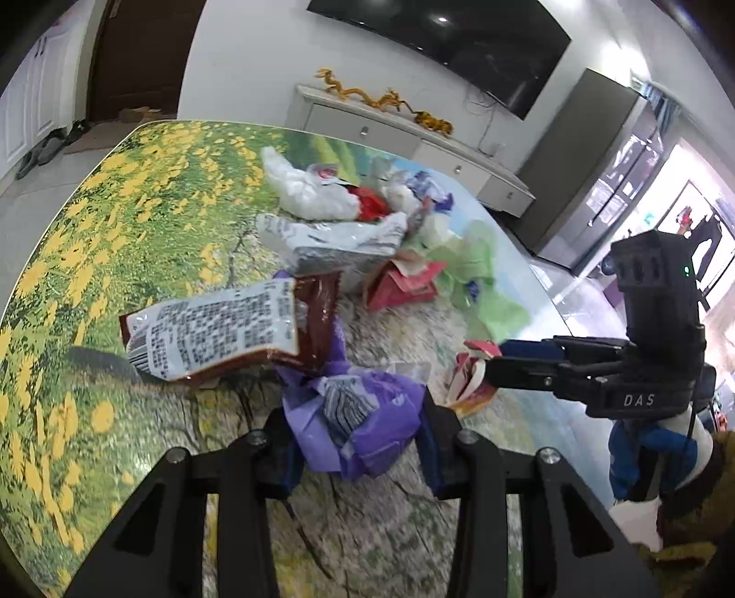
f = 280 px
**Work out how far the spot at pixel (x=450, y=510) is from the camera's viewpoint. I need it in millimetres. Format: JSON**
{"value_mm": 119}

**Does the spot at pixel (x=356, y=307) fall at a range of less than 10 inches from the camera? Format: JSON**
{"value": true}

